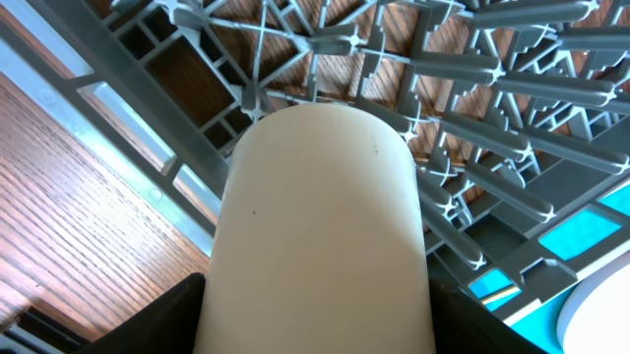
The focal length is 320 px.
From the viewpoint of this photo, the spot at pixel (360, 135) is 9.6 centimetres away.
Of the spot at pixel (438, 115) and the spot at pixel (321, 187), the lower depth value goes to the spot at pixel (321, 187).
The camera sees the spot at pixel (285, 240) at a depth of 7.6 centimetres.
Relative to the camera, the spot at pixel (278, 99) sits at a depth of 21.9 centimetres.
